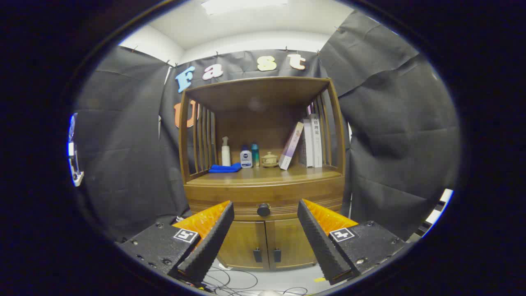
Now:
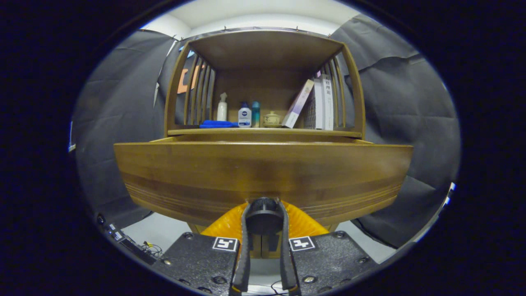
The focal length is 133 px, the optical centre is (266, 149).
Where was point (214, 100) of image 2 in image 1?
[217, 141]
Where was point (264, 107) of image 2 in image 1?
[262, 146]
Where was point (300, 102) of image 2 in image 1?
[292, 146]
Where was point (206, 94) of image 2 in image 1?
[209, 137]
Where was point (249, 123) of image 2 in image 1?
[250, 164]
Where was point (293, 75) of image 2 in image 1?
[285, 112]
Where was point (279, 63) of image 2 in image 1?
[271, 103]
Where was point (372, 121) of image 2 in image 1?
[364, 141]
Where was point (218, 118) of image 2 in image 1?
[223, 161]
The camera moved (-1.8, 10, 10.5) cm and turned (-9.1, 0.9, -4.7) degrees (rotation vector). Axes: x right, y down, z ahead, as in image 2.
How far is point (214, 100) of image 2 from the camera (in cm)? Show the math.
Match in image 1: (217, 141)
Lens distortion: too large to triangulate
Depth by eye ≈ 59.1 cm
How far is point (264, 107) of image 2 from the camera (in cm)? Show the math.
Match in image 1: (262, 146)
Lens distortion: too large to triangulate
Depth by eye ≈ 60.9 cm
